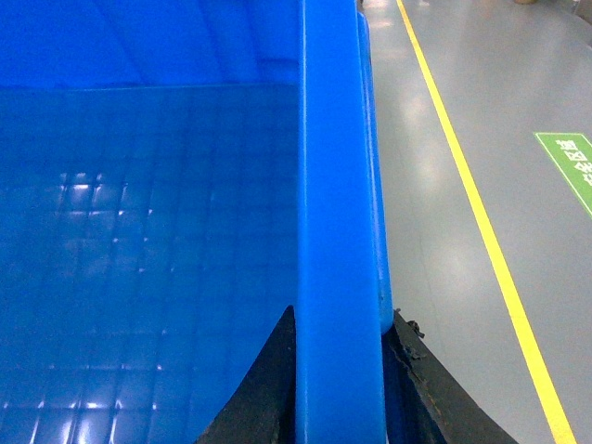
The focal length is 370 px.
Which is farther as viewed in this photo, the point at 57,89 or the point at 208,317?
the point at 57,89

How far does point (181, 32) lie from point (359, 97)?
0.21 metres

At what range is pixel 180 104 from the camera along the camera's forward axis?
0.29m

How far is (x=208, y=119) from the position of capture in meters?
0.28

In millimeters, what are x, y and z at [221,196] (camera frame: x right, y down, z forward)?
(-52, -18, 261)

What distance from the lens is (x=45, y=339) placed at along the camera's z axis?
230 mm

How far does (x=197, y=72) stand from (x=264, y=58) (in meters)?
0.06

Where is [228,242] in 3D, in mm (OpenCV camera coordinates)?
(-44, 14, 247)

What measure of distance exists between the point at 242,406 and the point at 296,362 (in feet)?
0.04

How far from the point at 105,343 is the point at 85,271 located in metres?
0.05

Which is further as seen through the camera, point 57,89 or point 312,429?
point 57,89

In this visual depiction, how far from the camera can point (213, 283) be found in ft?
0.77

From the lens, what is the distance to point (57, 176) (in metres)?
0.28

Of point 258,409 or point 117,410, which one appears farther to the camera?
point 117,410

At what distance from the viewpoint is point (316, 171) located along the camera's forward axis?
80mm

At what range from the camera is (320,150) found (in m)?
0.08

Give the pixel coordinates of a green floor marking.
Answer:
(569, 166)

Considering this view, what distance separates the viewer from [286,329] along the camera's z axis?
7.7cm
